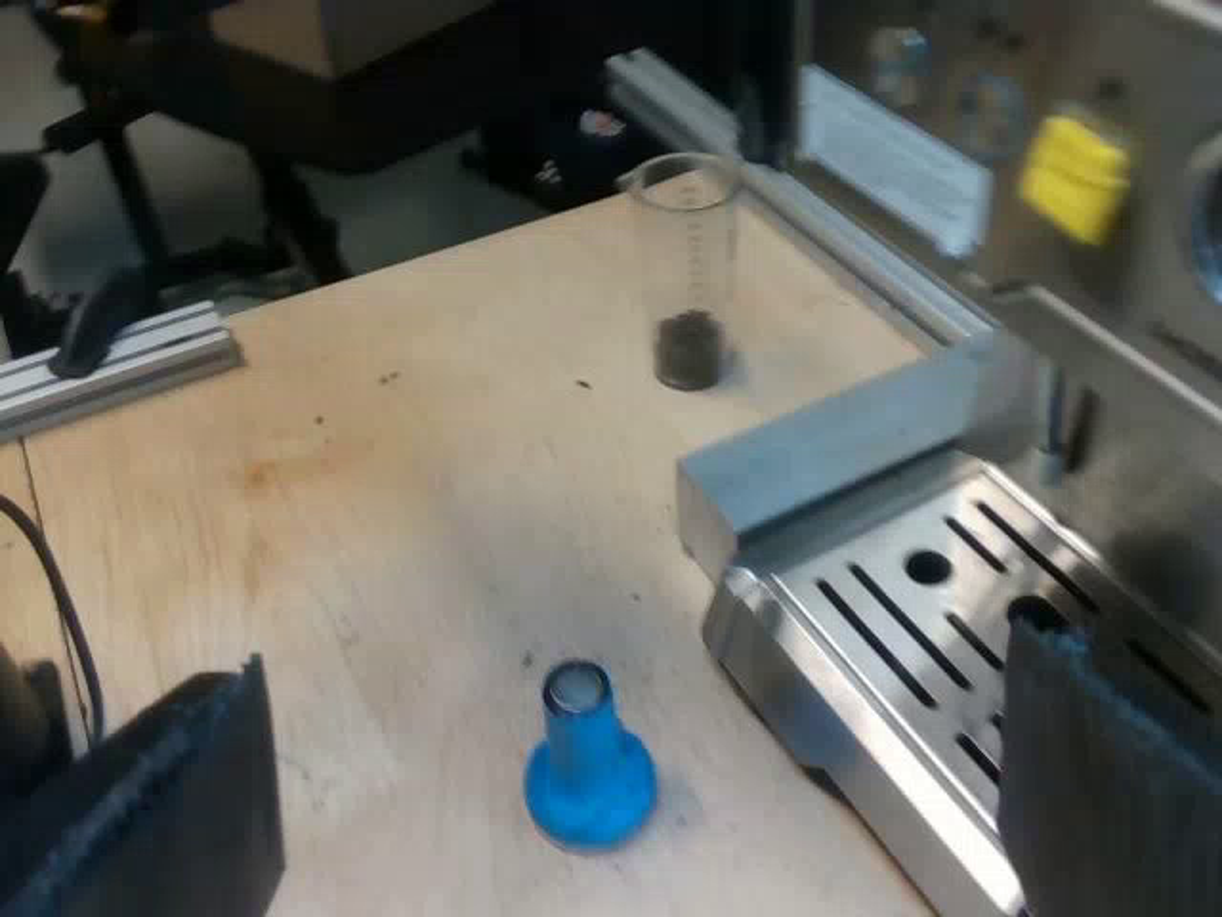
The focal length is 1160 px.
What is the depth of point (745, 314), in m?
0.661
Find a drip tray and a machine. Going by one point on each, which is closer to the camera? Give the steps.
Drip tray: pixel (860, 621), depth: about 43.0 cm
Machine: pixel (1003, 163), depth: about 25.5 cm
Compare the depths: 25.5 < 43.0
Closer: machine
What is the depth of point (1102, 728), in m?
0.089
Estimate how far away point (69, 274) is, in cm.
198.5
